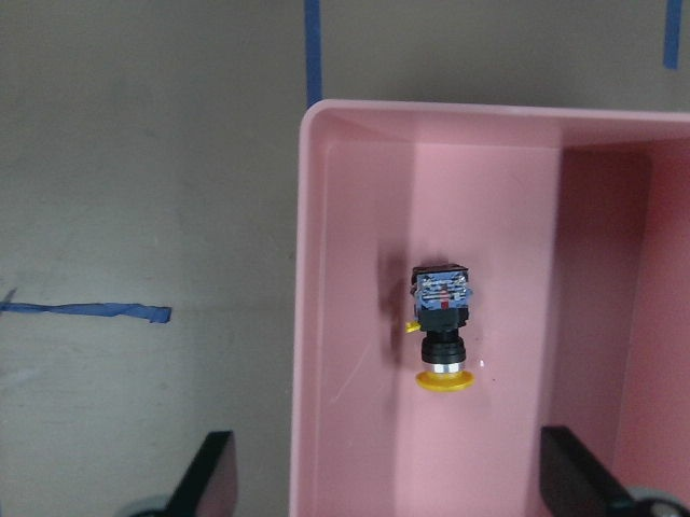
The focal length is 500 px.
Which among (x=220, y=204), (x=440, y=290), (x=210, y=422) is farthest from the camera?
(x=210, y=422)

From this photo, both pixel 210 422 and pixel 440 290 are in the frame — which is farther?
pixel 210 422

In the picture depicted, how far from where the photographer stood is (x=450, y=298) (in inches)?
12.46

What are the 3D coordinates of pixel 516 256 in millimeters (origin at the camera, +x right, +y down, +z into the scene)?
(118, -2, 346)

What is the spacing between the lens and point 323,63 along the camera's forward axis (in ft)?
1.07

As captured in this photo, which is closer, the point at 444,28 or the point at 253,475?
the point at 444,28

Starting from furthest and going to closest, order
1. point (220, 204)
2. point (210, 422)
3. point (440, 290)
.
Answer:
point (210, 422), point (220, 204), point (440, 290)

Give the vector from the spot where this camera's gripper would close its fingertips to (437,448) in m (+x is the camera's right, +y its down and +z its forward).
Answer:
(0.054, 0.079, 0.203)

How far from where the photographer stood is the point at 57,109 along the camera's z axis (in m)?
0.33

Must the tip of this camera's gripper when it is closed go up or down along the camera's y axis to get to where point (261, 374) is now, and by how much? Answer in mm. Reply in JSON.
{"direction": "down", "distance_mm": 23}

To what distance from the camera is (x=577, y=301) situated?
1.157 ft

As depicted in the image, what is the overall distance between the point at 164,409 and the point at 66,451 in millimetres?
79

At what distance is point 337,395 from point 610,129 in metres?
0.24

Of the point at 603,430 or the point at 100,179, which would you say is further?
the point at 603,430

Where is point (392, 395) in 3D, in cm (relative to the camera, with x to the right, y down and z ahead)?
(3.3, 9.6, 35.5)

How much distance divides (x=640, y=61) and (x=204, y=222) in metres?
0.31

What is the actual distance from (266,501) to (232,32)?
0.33 meters

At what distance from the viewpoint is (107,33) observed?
1.054ft

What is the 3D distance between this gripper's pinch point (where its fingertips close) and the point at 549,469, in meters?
0.05

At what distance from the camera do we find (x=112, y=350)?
0.35 m

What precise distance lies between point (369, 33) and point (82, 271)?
0.823 ft

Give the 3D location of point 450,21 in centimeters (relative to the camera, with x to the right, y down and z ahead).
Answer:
(6.8, -15.6, 32.6)

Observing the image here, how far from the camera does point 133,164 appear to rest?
33.3cm

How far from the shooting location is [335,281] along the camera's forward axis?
341 millimetres

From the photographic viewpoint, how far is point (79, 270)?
0.34 meters

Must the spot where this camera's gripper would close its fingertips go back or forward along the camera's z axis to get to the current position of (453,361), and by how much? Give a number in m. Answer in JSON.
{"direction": "forward", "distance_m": 0.159}

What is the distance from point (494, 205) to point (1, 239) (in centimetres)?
33.6
